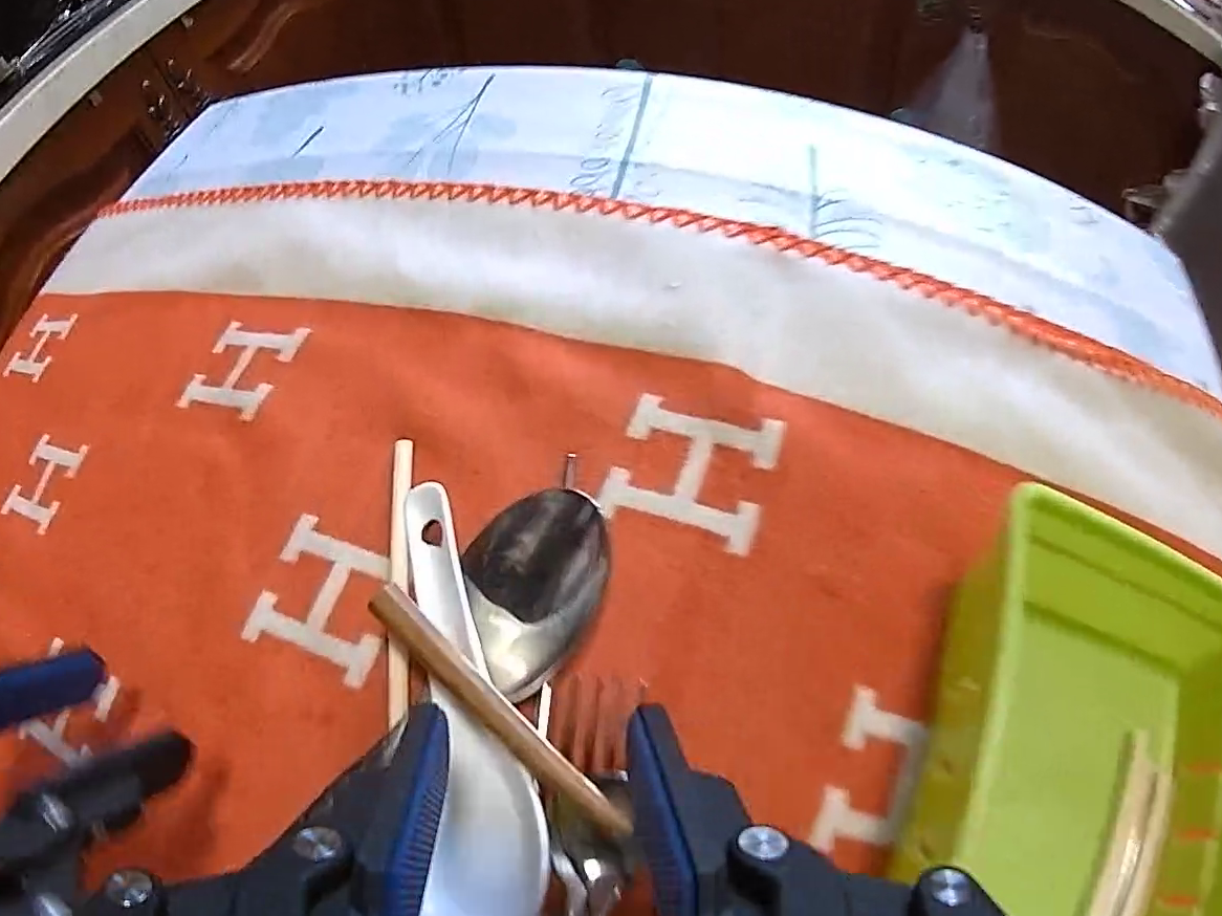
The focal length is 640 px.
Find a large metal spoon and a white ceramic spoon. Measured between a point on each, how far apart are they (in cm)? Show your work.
Large metal spoon: at (540, 589), depth: about 15.8 cm
White ceramic spoon: at (477, 809), depth: about 14.5 cm
Offset in the image plane: about 5.5 cm
Depth offset = 15.8 - 14.5 = 1.3 cm
Total distance = sqrt(offset in the image plane^2 + depth offset^2) = sqrt(5.5^2 + 1.3^2) = 5.7 cm
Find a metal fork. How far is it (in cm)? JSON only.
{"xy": [597, 725], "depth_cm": 15.9}
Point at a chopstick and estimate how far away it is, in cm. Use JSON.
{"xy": [498, 715], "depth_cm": 14.8}
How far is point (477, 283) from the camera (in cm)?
22.3
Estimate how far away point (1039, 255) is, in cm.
20.5
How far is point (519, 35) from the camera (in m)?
0.645
